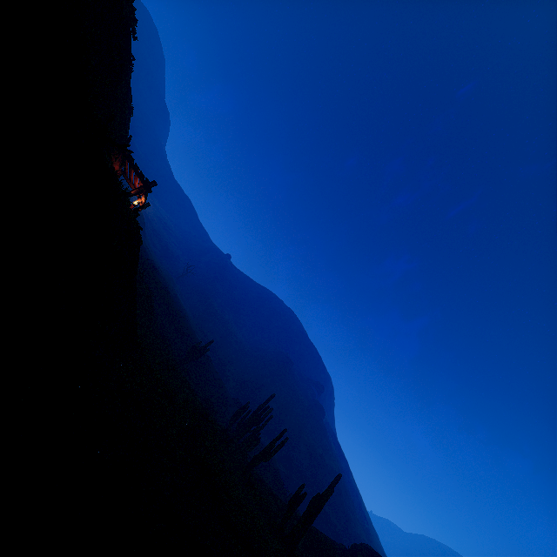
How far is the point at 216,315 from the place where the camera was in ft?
232

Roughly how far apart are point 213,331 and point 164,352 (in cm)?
4344

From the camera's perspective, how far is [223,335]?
66.4 meters

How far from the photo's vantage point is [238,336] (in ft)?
247

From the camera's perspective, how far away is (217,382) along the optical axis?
131 feet

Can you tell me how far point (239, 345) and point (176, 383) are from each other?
5414 centimetres

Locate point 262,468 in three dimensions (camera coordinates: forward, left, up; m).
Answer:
(32.50, 1.88, -22.19)

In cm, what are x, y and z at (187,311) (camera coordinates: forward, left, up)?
(6312, 2061, -740)

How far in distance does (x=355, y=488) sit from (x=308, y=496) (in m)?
34.9

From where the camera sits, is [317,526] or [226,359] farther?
[226,359]

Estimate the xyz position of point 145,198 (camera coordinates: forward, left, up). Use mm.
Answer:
(15625, 7446, 4468)

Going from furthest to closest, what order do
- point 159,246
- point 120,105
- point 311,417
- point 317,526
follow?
point 159,246 > point 311,417 > point 317,526 > point 120,105

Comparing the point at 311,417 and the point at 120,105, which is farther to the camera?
the point at 311,417

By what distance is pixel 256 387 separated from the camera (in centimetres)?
5947

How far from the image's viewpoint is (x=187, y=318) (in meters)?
52.5

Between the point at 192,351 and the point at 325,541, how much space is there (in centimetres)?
2023

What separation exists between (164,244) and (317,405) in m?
60.2

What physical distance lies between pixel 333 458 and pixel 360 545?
43207 millimetres

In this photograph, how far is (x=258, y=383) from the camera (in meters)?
61.3

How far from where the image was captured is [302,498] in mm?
13766

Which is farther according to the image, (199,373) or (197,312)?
(197,312)

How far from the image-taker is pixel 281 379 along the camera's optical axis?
67562mm

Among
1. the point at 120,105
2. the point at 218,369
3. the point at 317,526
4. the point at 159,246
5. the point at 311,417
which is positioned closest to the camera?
the point at 120,105
